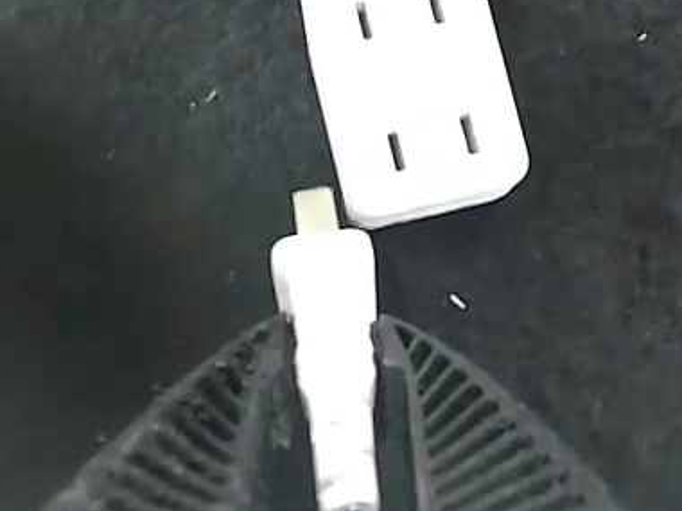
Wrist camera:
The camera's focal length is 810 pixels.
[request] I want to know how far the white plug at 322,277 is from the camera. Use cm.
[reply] 13.0
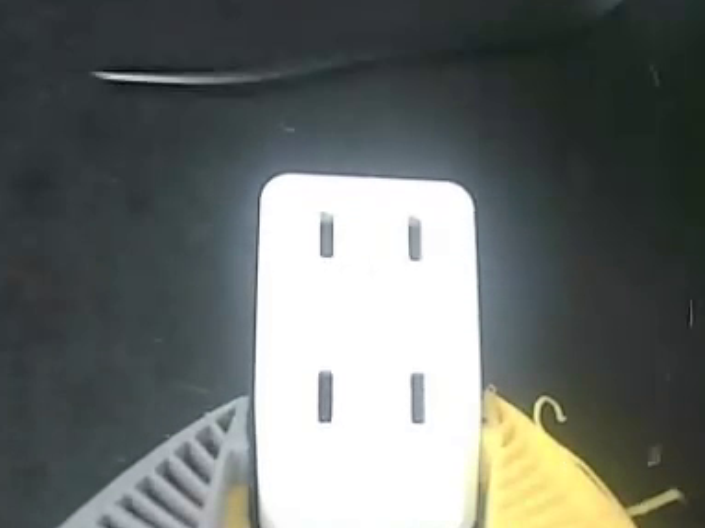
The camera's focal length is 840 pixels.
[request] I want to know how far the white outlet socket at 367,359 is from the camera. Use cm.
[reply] 12.2
